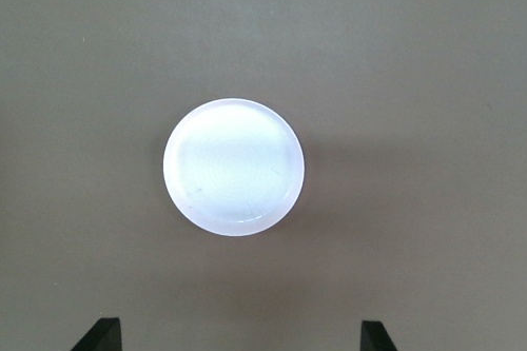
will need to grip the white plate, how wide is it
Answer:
18.5 cm
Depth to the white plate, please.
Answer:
55.1 cm
